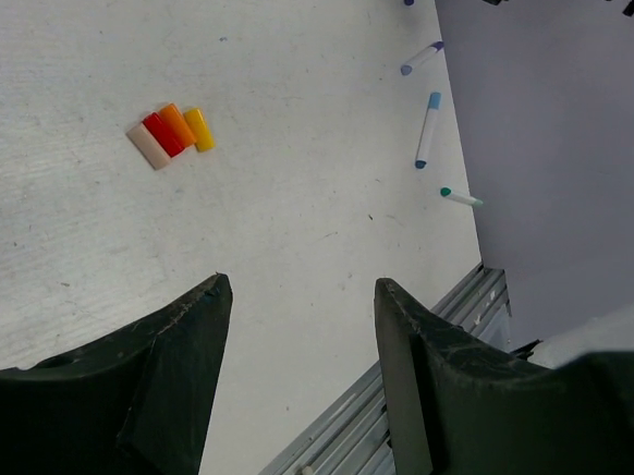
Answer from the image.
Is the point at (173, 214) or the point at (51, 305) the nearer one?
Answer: I'd say the point at (51, 305).
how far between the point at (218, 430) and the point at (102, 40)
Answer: Estimated: 28.2 centimeters.
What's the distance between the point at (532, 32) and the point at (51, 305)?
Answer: 66.8 centimeters or so.
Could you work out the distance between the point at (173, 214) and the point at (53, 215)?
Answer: Estimated: 7.6 centimeters.
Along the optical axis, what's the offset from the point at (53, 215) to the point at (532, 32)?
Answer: I'd say 35.6 centimeters.
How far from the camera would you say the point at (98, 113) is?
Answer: The camera is 26.5 centimeters from the point at (98, 113).
